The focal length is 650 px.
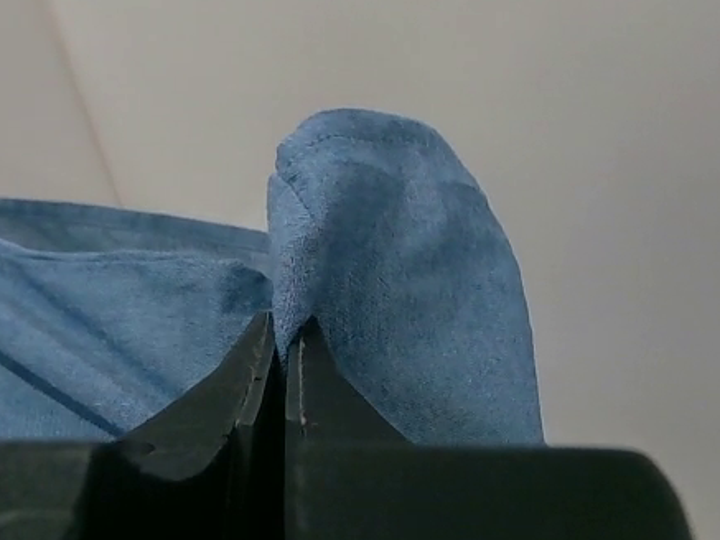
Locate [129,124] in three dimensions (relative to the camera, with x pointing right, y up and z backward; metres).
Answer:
(-0.282, 0.178, -0.765)

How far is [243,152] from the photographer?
2.121ft

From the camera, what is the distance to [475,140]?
1.519 feet

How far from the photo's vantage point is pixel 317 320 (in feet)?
0.459

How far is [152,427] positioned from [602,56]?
0.364 m

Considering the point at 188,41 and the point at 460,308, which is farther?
the point at 188,41

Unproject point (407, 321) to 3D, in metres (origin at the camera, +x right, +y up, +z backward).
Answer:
(0.011, -0.012, -0.153)

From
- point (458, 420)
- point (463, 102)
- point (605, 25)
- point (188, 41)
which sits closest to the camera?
point (458, 420)

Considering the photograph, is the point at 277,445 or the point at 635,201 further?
the point at 635,201

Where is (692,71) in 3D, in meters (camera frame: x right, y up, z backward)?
(0.176, 0.106, -0.351)

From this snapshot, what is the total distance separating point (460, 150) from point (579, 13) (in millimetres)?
132

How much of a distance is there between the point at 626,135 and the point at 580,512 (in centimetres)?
40.0

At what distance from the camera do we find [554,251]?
0.476 metres

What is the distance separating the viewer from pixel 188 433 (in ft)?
0.265

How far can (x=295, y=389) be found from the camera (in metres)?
0.099

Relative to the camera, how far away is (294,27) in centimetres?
50.7

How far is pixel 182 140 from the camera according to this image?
0.707 metres

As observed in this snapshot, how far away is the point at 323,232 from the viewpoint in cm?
14.2

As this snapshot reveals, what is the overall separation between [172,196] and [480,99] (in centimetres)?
47.8

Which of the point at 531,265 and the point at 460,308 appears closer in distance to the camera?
the point at 460,308

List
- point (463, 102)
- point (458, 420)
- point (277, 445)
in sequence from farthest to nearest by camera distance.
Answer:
point (463, 102)
point (458, 420)
point (277, 445)

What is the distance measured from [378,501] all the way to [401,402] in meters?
0.116

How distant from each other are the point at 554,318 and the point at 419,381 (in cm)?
38.9
